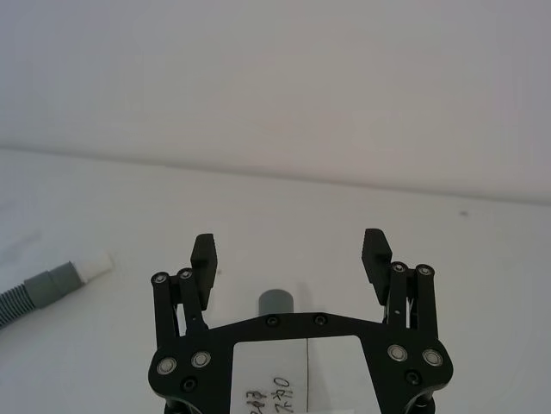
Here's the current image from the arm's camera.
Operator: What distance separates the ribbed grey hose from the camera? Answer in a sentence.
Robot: From the viewpoint of this photo, the ribbed grey hose is 258 mm away.
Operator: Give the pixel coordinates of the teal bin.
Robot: I don't see the teal bin anywhere in the frame.
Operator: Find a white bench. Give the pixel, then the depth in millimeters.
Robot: [112, 197], 366 mm
